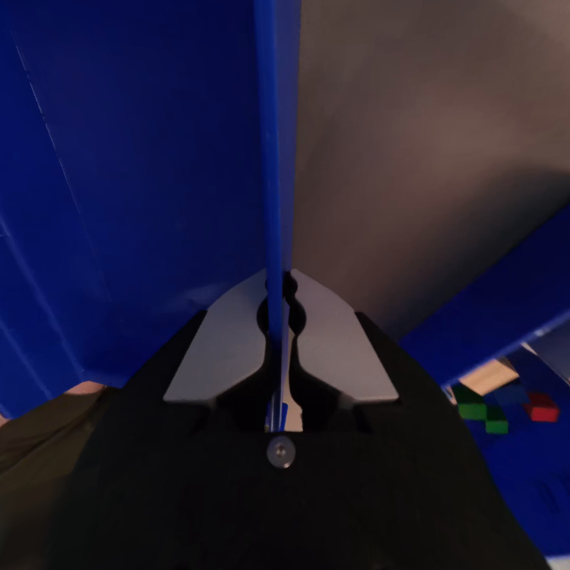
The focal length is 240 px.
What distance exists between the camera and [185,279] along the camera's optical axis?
0.663 ft

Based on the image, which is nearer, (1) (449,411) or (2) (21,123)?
(1) (449,411)

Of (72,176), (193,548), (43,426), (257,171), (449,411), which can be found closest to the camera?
(193,548)

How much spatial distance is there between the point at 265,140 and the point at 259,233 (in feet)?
0.333

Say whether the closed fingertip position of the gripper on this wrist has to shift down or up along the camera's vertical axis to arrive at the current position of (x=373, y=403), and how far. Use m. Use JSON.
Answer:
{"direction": "down", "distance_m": 0.038}

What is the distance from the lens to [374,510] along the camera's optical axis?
0.139 feet

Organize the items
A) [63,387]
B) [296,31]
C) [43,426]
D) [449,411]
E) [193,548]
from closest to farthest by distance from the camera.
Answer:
1. [193,548]
2. [449,411]
3. [296,31]
4. [63,387]
5. [43,426]

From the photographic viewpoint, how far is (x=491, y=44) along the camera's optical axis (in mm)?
162

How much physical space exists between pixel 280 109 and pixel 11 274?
8.70 inches

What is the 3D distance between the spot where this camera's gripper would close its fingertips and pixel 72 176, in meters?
0.182

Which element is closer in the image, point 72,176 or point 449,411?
point 449,411

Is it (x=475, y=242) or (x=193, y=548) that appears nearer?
(x=193, y=548)

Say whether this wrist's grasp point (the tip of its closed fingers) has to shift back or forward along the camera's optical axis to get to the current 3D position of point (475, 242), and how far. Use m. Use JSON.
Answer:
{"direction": "forward", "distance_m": 0.071}

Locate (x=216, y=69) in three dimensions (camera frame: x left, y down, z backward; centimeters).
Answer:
(3.8, -12.0, -13.3)

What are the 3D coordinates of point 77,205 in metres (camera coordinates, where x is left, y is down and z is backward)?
(0.167, -0.064, -0.192)

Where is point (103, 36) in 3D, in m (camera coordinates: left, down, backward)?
(0.105, -0.144, -0.138)

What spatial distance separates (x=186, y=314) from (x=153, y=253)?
60 mm

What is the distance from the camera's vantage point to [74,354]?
8.23 inches

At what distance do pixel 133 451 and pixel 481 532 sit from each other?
68 mm

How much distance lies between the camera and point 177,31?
0.427 feet

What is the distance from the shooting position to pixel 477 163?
191mm

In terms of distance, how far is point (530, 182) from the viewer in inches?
7.39

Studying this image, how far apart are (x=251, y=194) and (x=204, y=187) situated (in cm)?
3.3

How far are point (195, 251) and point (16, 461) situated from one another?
53.7 centimetres

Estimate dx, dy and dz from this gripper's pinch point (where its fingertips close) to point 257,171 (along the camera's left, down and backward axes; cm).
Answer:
(1.6, -6.5, -0.6)

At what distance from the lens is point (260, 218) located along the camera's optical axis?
0.164m

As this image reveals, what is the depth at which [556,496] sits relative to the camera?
0.802ft
